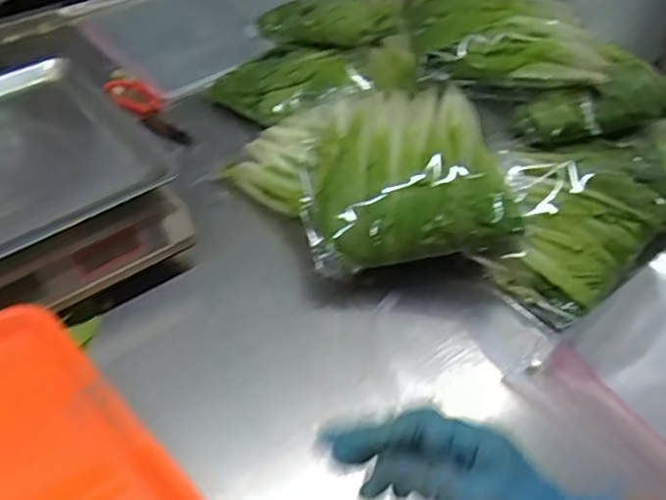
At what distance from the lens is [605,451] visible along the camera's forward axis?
21.81 inches

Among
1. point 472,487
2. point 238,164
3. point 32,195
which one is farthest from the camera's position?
point 32,195

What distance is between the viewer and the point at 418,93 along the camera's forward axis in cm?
70.7

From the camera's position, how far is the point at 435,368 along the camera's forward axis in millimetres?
611

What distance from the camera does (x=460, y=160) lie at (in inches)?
25.67

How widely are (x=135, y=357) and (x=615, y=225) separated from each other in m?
0.486

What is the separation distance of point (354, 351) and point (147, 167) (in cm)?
25.6

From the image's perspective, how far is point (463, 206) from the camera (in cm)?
60.8

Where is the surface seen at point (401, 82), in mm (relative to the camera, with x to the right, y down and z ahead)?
(79, -192, 749)

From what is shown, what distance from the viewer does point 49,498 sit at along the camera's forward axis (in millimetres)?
394

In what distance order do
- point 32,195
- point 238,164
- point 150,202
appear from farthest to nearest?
1. point 32,195
2. point 238,164
3. point 150,202

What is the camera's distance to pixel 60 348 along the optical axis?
0.455 m

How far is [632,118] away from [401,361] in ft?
1.187

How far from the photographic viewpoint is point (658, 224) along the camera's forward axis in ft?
2.192

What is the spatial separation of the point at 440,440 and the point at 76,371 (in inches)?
9.83

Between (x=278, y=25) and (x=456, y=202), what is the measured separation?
0.425 meters

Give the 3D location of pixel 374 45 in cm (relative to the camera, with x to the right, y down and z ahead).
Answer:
(5.3, -26.0, 83.1)

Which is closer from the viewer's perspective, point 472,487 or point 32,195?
point 472,487

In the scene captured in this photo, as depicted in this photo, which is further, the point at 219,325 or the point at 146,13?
the point at 146,13

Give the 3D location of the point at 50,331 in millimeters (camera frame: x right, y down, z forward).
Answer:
(-200, 57, 463)

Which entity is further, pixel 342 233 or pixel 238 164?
pixel 238 164

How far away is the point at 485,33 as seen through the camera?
0.712 metres

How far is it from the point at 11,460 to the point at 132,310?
23.0 centimetres
